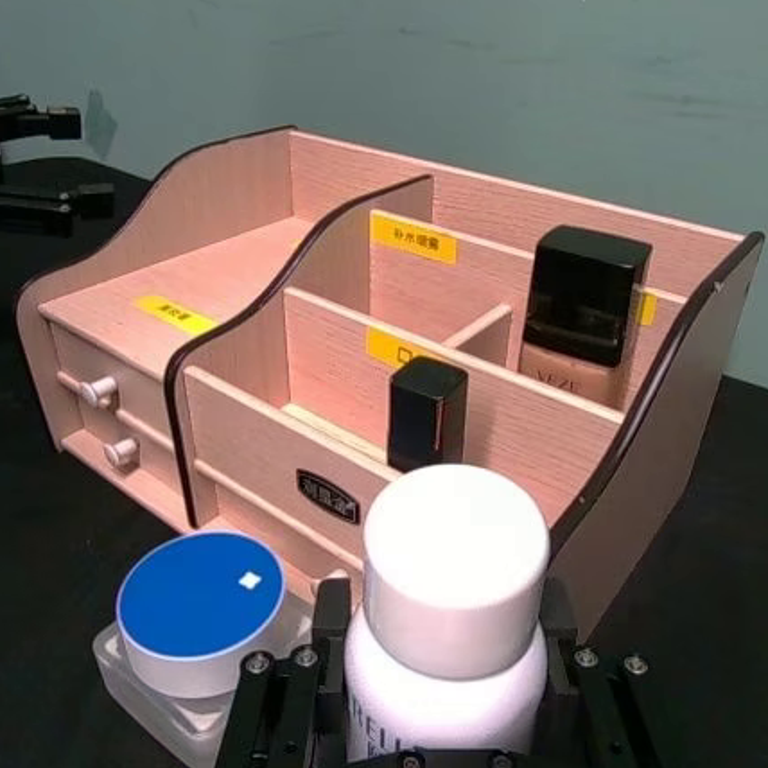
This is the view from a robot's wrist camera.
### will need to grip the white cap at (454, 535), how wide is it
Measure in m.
About 0.031 meters

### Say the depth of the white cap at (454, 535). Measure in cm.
About 12.5 centimeters

